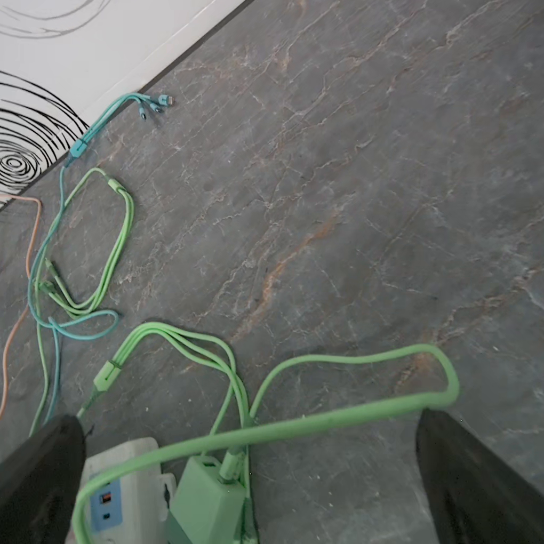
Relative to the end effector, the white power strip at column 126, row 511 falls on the left.
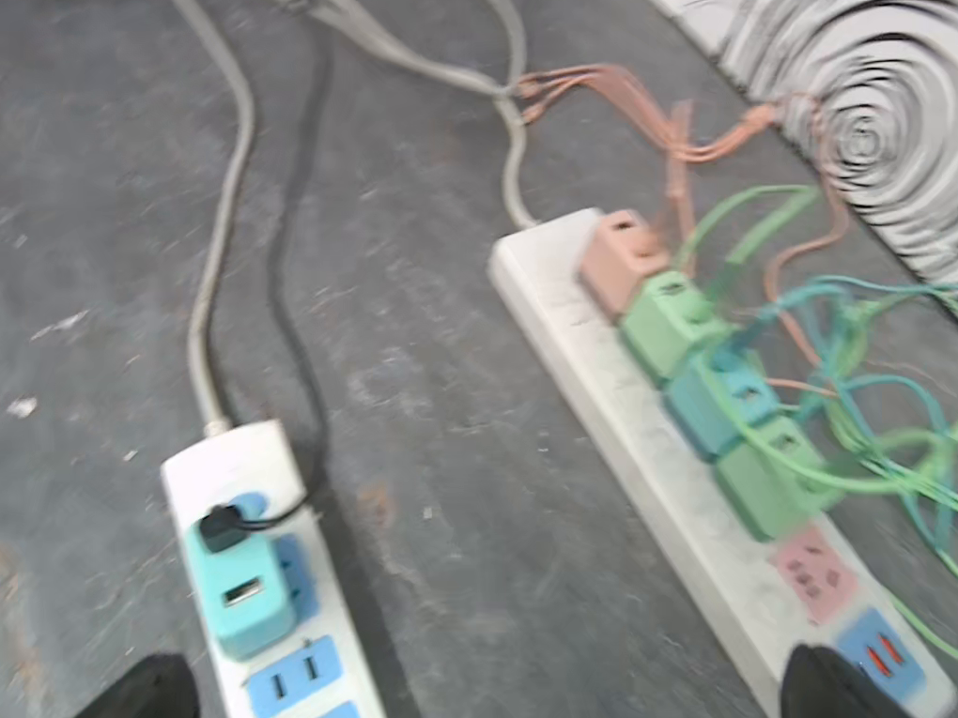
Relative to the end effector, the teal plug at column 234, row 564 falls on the left.
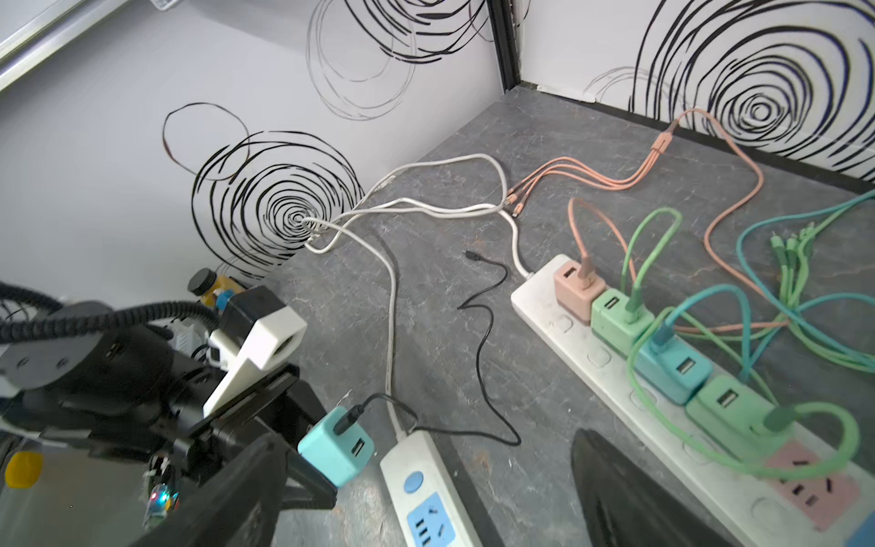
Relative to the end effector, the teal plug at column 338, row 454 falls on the left.
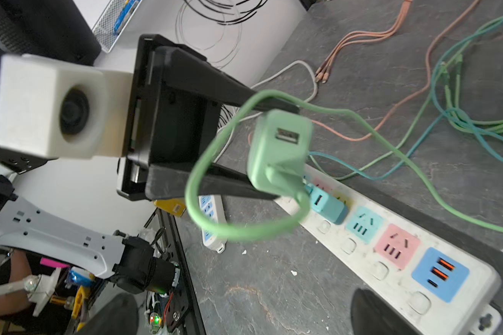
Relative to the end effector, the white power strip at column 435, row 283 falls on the right.
